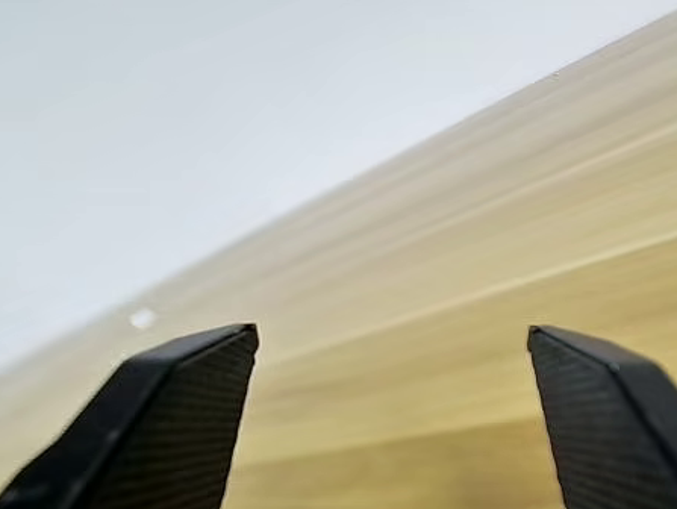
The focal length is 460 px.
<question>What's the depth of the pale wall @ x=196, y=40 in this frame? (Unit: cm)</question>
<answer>56.3 cm</answer>
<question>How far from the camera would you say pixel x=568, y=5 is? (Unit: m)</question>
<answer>0.450 m</answer>
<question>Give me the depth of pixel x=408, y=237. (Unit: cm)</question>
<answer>35.6 cm</answer>
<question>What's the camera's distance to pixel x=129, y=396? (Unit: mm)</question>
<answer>66 mm</answer>
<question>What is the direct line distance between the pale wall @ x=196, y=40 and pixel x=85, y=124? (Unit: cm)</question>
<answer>20.4 cm</answer>
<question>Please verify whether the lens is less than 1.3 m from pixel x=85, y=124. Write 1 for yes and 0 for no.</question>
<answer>1</answer>
